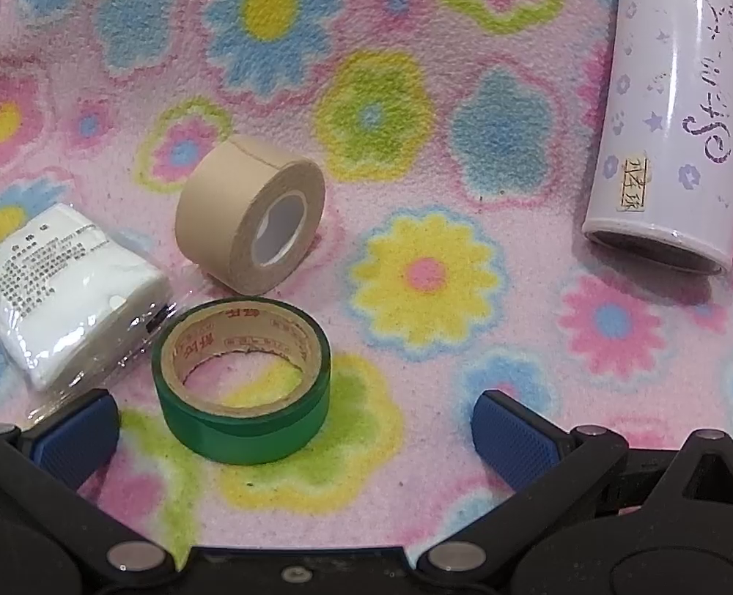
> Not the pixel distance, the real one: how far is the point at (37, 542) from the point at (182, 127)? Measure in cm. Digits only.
21.5
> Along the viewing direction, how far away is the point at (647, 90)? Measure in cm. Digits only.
17.5
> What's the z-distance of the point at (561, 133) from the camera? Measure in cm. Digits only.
21.5
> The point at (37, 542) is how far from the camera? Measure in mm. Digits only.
51
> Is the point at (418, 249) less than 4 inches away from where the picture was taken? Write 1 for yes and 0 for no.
0
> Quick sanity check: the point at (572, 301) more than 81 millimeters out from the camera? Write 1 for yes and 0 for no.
1
